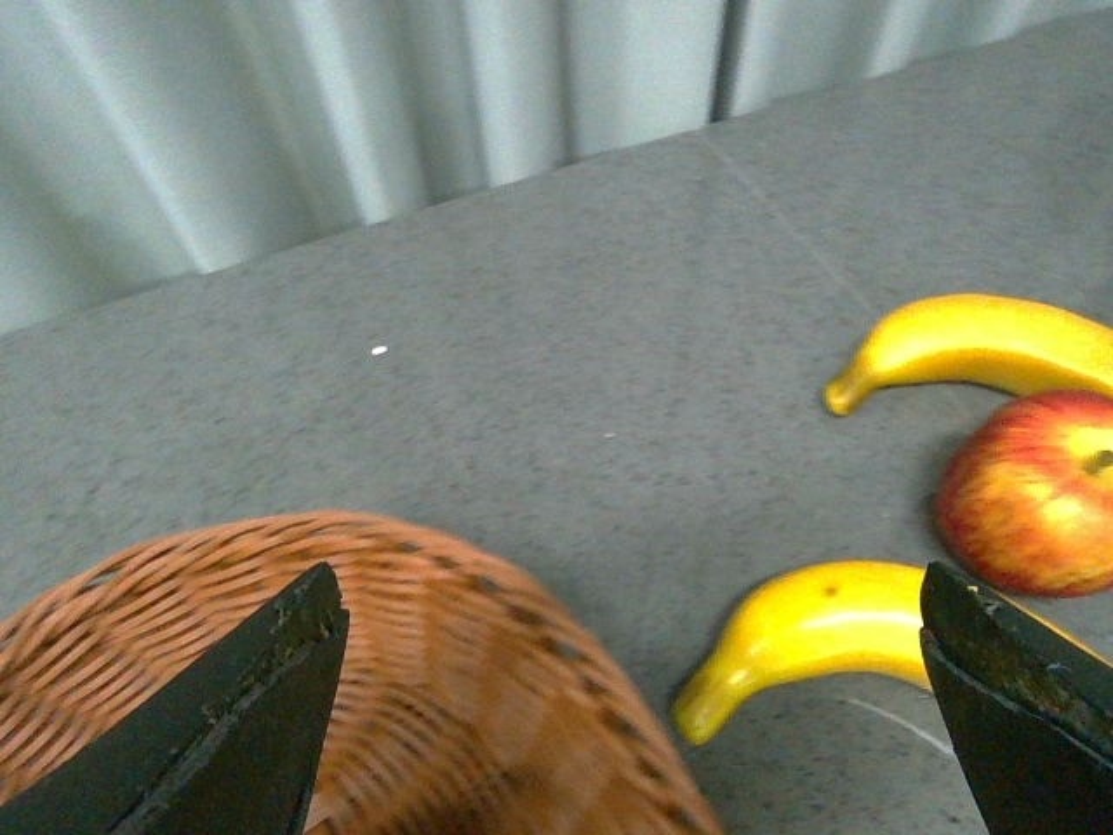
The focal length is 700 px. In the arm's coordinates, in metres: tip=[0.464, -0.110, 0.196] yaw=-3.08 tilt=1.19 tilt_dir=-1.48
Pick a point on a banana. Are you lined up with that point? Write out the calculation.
Banana: pixel (1018, 347)
Going straight down, the gripper lands at: (608, 754)
Error right in the picture ≈ 0.189 m
Error up in the picture ≈ 0.174 m
Picture right, in the arm's axes = (cos(yaw), sin(yaw)) = (cos(-3.08), sin(-3.08)) = (-0.998, -0.062)
Picture up, in the arm's axes = (-sin(yaw), cos(yaw)) = (0.062, -0.998)
Move = error right × picture right + error up × picture up = 0.189 × (-0.998, -0.062) + 0.174 × (0.062, -0.998) = (-0.178, -0.185) m
Target = tip + move = (0.464, -0.110) + (-0.178, -0.185) = (0.286, -0.295) m
Length of the move = √((-0.178)² + (-0.185)²) = 0.257 m
Lined up (within 0.02 m)? 0.257 ≥ 0.02, so no
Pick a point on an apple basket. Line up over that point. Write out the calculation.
Apple basket: pixel (484, 717)
Going straight down, the gripper lands at: (608, 754)
Error right in the picture ≈ -0.040 m
Error up in the picture ≈ 0.021 m
Picture right, in the arm's axes = (cos(yaw), sin(yaw)) = (cos(-3.08), sin(-3.08)) = (-0.998, -0.062)
Picture up, in the arm's axes = (-sin(yaw), cos(yaw)) = (0.062, -0.998)
Move = error right × picture right + error up × picture up = -0.040 × (-0.998, -0.062) + 0.021 × (0.062, -0.998) = (0.041, -0.018) m
Target = tip + move = (0.464, -0.110) + (0.041, -0.018) = (0.505, -0.128) m
Length of the move = √(0.041² + (-0.018)²) = 0.045 m
Lined up before moving (within 0.02 m)? 0.045 ≥ 0.02, so no
